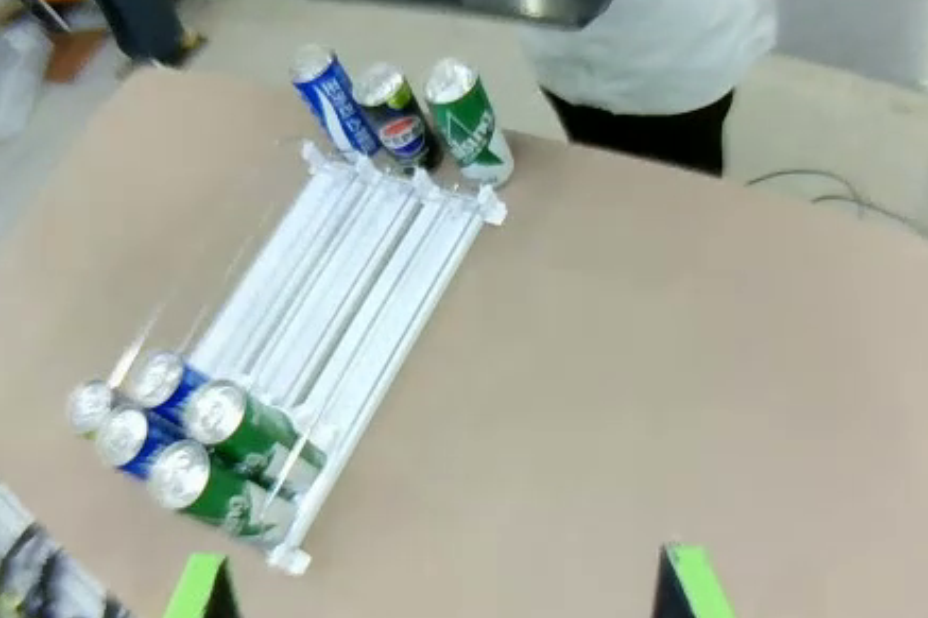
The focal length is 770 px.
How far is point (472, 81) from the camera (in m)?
0.643
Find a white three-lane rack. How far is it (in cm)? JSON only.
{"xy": [315, 334], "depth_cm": 71.5}
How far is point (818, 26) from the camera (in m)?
1.836
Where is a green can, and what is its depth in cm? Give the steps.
Location: (459, 107)
Endpoints: (443, 134), (494, 112)
Size in pixels = sqrt((494 - 443)^2 + (134 - 112)^2) = 56 px
Actual size: about 4.9 cm
Depth = focal length * actual size / size in pixels = 770 * 4.9 / 56 = 67.4 cm
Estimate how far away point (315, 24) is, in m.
2.481
